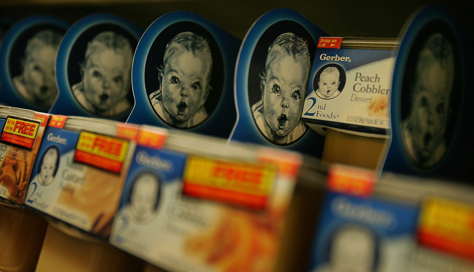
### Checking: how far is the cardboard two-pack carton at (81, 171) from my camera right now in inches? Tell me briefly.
10.1 inches, roughly.

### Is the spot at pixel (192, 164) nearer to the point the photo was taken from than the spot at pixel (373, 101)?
yep

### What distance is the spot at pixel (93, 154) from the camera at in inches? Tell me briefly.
Roughly 9.9 inches.

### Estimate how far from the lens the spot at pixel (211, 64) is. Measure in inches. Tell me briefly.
Maybe 14.0 inches.

